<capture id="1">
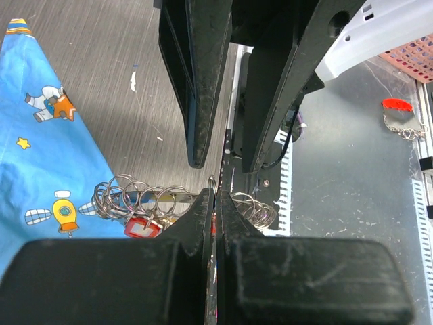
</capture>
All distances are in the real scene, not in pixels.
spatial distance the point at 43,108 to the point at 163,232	30.6 cm
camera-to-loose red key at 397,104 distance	64.5 cm
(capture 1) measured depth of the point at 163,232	8.2 cm
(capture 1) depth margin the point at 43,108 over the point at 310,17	20.7 cm
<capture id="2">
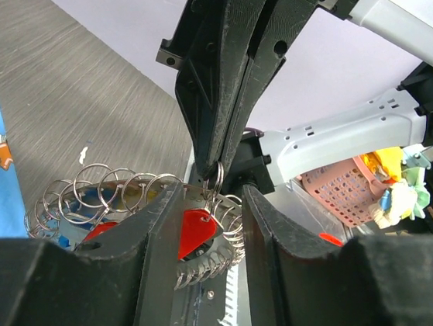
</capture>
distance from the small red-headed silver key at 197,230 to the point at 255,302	6.8 cm
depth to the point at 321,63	64.0 cm
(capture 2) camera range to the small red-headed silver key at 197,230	16.0 cm
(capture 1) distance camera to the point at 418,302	49.3 cm
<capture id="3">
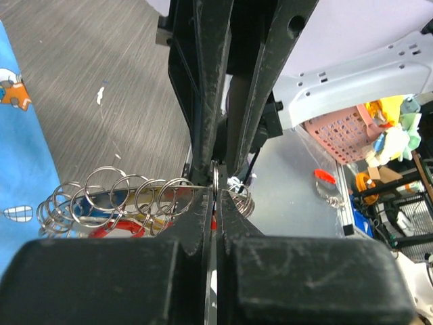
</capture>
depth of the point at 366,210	320.2 cm
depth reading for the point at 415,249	328.3 cm
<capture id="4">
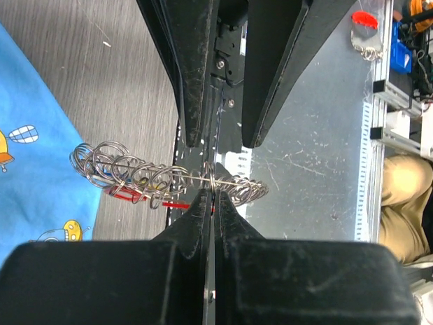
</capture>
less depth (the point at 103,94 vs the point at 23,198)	The point at 23,198
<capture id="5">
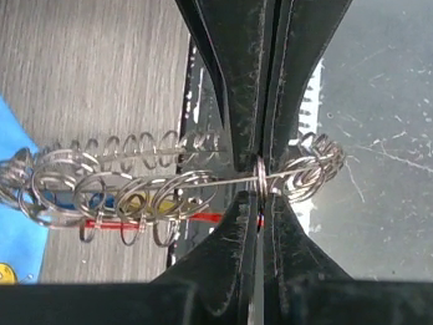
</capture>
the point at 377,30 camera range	46.4 cm
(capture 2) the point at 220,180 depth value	16.4 cm
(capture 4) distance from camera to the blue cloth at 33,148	24.6 cm
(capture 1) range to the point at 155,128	37.1 cm
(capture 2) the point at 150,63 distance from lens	64.8 cm
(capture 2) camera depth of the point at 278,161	38.8 cm
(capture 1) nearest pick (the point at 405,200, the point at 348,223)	The point at 348,223
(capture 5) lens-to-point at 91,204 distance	15.8 cm
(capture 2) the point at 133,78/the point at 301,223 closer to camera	The point at 133,78
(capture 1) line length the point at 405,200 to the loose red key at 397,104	24.1 cm
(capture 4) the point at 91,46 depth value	28.6 cm
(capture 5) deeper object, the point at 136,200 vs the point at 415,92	The point at 415,92
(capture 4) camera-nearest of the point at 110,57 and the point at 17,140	The point at 17,140
